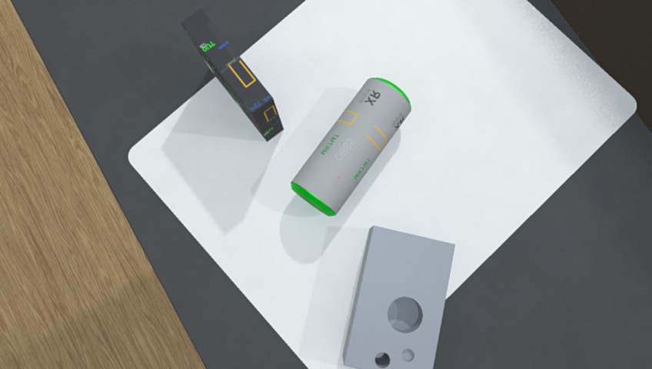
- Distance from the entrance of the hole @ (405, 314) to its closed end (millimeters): 19
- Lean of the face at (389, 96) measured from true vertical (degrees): 82
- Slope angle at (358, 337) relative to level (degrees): 0
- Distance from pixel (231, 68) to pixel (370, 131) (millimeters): 133
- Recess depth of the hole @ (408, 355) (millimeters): 3
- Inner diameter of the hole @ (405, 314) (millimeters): 31
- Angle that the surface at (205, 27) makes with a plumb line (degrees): 90
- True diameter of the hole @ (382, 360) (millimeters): 13
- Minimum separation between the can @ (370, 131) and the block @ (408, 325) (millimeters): 33
